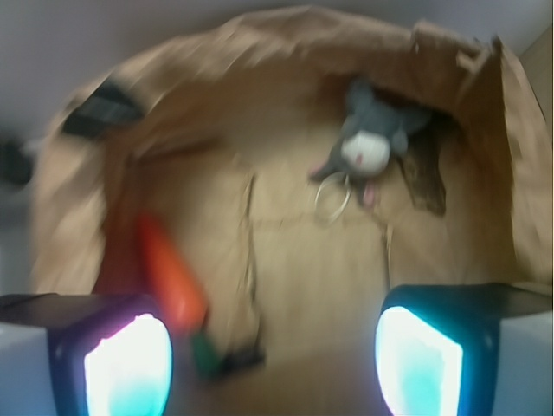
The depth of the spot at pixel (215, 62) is 14 cm.
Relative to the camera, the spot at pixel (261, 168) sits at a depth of 23 cm.
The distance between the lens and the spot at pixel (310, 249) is 22 cm.
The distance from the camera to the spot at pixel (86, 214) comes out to 13 cm.
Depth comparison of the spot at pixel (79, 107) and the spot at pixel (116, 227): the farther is the spot at pixel (116, 227).
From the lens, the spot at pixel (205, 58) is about 14 cm away.
